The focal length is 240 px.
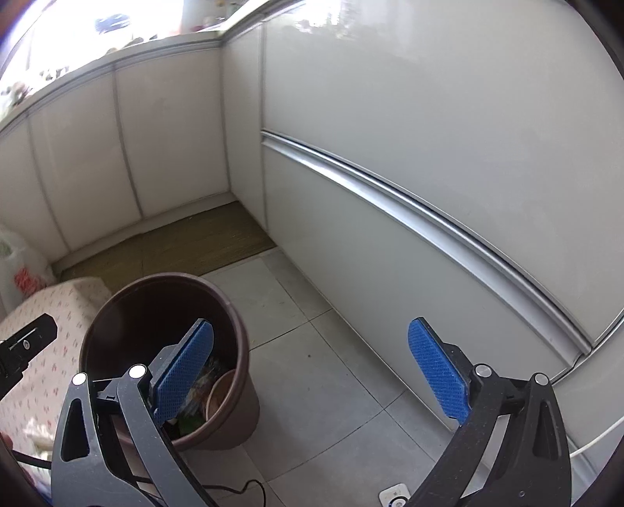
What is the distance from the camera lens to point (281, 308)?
2.062 feet

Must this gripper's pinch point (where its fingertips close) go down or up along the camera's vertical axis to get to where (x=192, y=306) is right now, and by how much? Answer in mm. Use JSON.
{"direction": "down", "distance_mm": 45}

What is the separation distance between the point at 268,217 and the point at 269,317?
28.3cm

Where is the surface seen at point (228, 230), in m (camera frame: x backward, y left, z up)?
(-0.884, 0.323, 0.094)

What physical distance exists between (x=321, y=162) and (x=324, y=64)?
16.8 centimetres

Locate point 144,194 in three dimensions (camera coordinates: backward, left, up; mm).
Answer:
(-744, 647, 234)

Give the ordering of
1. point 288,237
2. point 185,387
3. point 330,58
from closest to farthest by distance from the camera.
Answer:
point 185,387, point 330,58, point 288,237

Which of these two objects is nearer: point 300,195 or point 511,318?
point 511,318

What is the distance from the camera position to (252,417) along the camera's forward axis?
1.120 feet

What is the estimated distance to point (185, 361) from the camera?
75 millimetres

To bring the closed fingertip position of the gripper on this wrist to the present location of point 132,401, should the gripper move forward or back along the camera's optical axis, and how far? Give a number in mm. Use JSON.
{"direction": "back", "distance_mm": 83}

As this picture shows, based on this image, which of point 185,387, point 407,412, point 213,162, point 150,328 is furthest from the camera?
point 213,162

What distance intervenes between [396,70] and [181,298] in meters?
0.425

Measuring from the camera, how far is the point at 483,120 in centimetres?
15.0

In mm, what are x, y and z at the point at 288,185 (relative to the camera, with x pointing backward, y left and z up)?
(-509, 51, 150)

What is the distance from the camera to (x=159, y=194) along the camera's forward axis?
787 millimetres

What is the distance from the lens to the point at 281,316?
610mm

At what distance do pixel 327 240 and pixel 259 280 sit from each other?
0.324m

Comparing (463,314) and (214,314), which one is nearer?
(463,314)

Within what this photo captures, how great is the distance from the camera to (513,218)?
0.526ft

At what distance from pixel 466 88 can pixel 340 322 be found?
1.850 feet

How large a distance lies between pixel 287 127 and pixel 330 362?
0.515m

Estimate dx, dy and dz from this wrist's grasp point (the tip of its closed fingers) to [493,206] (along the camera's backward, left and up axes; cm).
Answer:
(-4.6, -16.9, 8.2)

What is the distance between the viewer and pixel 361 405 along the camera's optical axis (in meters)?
0.432

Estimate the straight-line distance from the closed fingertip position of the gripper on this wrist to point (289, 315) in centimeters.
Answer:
50.2

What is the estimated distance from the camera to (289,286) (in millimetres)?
688

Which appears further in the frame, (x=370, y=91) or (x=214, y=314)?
(x=214, y=314)
